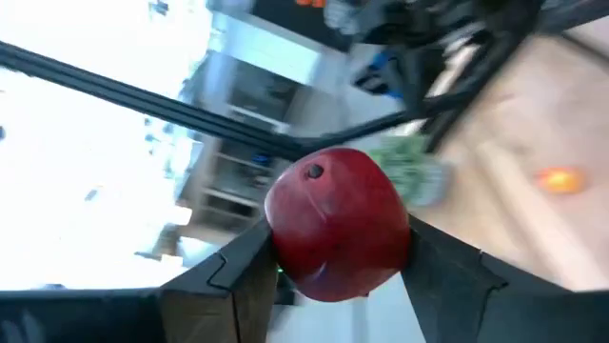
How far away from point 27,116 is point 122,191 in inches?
52.26

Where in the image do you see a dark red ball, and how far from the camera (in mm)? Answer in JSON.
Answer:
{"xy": [339, 224], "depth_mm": 78}

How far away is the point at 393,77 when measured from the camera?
37.8 centimetres

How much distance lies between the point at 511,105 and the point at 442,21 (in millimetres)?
212

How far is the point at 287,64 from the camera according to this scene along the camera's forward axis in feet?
15.158

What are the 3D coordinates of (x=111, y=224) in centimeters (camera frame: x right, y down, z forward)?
(-264.5, 69.1, 416.0)

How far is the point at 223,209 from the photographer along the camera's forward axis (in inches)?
197.32

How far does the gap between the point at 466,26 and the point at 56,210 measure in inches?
193.21

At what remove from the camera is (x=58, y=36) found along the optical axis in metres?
3.556

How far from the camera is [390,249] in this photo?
83mm

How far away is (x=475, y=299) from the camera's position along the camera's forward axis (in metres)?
0.061

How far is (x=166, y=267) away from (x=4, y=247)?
1.882m

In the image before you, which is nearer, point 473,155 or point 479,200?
point 479,200

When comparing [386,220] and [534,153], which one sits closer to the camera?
[386,220]

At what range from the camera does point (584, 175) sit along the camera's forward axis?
12.83 inches

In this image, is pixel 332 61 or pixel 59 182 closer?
pixel 59 182

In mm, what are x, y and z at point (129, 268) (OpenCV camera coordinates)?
(-2512, 1351, 4359)

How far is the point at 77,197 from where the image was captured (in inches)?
154.95
